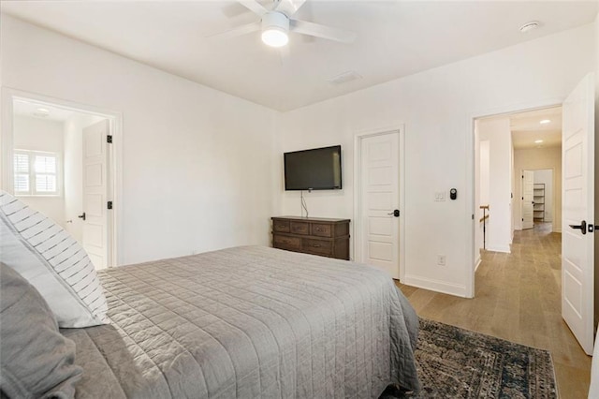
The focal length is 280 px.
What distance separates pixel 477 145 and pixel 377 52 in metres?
2.74

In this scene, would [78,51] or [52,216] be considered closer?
[78,51]

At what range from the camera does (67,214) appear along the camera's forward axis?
4918 millimetres

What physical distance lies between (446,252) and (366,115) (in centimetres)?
215

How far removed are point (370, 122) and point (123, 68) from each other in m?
3.16

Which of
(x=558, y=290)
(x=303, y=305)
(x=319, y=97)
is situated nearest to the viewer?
(x=303, y=305)

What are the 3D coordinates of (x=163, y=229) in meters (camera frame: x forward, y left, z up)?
(3.46, 1.71, -0.37)

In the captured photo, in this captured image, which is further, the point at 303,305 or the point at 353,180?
the point at 353,180

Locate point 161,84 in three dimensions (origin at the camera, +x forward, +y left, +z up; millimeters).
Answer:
(3418, 1715, 1425)

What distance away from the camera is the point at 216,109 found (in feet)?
13.4

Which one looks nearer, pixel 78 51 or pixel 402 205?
pixel 78 51

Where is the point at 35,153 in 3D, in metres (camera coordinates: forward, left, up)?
(4.85, 4.66, 0.82)

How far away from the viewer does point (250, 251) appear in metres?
2.30

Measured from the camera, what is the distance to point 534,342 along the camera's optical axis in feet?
7.23

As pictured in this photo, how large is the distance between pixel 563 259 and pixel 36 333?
368cm

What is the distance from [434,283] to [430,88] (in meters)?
2.42

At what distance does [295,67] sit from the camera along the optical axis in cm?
336

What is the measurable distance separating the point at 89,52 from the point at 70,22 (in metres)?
0.39

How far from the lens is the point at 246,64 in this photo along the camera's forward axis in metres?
3.26

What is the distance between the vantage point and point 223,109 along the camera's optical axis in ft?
13.7

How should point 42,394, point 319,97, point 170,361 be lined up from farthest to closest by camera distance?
point 319,97 → point 170,361 → point 42,394

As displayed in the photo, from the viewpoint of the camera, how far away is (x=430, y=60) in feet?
10.4

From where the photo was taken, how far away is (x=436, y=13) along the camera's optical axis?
2.34m
